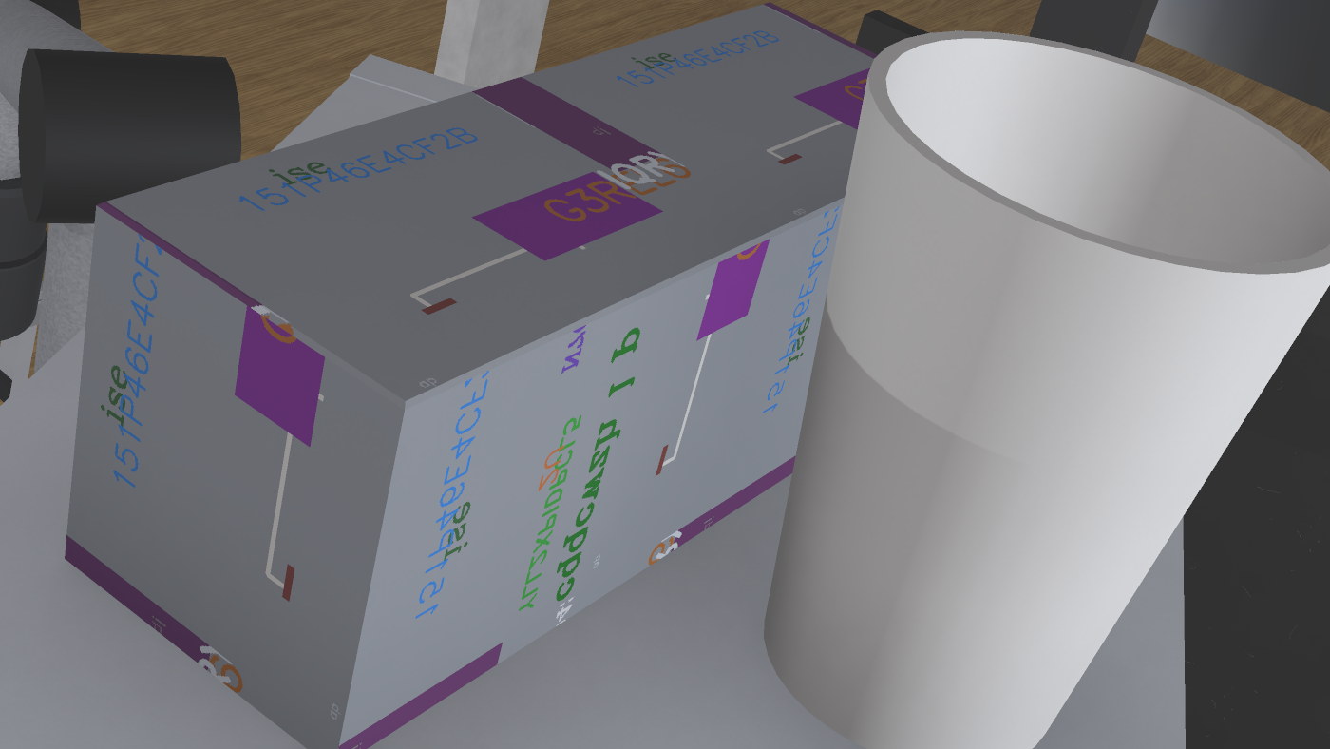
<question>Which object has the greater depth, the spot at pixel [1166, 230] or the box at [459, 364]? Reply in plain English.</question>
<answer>The spot at pixel [1166, 230] is further away.</answer>
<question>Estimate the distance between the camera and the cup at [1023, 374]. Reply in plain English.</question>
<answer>It's 29.9 centimetres away.</answer>
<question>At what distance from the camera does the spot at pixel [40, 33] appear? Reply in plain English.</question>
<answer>The spot at pixel [40, 33] sits about 75.6 centimetres away.</answer>
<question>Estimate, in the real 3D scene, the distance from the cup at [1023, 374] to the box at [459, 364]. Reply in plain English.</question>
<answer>I get 8.7 centimetres.</answer>
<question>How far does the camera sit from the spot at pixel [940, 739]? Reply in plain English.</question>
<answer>I'd say 34.8 centimetres.</answer>
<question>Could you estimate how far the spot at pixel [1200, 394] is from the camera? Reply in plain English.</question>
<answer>Estimated at 30.2 centimetres.</answer>
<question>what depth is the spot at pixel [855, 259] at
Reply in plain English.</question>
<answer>Close to 31.8 centimetres.</answer>
